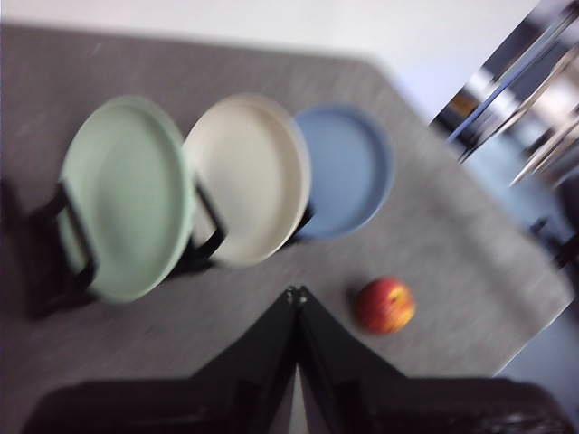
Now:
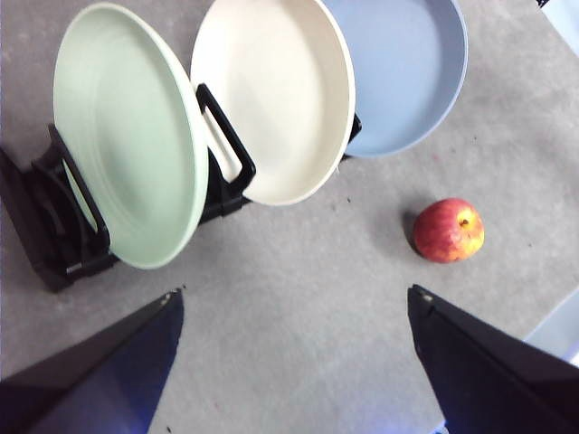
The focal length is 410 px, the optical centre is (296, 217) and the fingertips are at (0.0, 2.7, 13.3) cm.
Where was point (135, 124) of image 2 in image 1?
[133, 188]
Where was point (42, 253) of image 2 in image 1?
[30, 284]
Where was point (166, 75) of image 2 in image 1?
[168, 153]
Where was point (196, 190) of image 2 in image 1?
[183, 231]
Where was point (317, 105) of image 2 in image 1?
[280, 190]
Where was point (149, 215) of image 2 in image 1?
[133, 258]
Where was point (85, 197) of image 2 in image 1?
[82, 237]
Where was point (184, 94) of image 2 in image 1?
[182, 165]
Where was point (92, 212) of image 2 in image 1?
[85, 250]
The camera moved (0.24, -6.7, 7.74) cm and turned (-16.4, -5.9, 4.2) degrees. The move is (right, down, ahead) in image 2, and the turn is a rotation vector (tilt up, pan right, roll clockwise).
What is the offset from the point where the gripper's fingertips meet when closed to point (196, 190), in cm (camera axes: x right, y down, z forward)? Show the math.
In image 1: (183, 231)
Lens distortion: small
Corrected for the turn = (183, 231) rotated by (16.4, 5.9, -4.2) degrees = (222, 119)
Shift in y = 119 - 190 = -71 px
Pixels from centre = 119 - 217 = -98 px
Depth = (focal length * move down - pixels from centre * move ahead) / shift = (410 * (-6.7) - (-98) * 7.74) / (-71) = (-2747 - (-758.52)) / (-71) = -1988.48 / (-71) = 28.0 cm
Right of the camera = (x - centre x) * depth / focal length = (196 - 296) * 28.0 / 410 = -6.8 cm
Down from the camera = (y - centre y) * depth / focal length = (190 - 217) * 28.0 / 410 = -1.8 cm
Offset = (right, down, depth) - fingertips = (-6.8, -1.8, 28.0) - (0.0, 2.7, 13.3) = (-6.8, -4.5, 14.7) cm
If I closed now, would that point be between the fingertips? no
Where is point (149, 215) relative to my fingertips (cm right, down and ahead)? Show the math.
In image 1: (133, 258)
Lens distortion: small
Corrected for the turn = (133, 258) rotated by (16.4, 5.9, -4.2) degrees = (178, 150)
Shift in y = 150 - 215 = -65 px
Pixels from centre = 150 - 217 = -67 px
Depth = (focal length * move down - pixels from centre * move ahead) / shift = (410 * (-6.7) - (-67) * 7.74) / (-65) = (-2747 - (-518.58)) / (-65) = -2228.42 / (-65) = 34.3 cm
Right of the camera = (x - centre x) * depth / focal length = (149 - 296) * 34.3 / 410 = -12.3 cm
Down from the camera = (y - centre y) * depth / focal length = (215 - 217) * 34.3 / 410 = -0.2 cm
Offset = (right, down, depth) - fingertips = (-12.3, -0.2, 34.3) - (0.0, 2.7, 13.3) = (-12.3, -2.9, 21.0) cm
If I closed now, would that point be between the fingertips? no
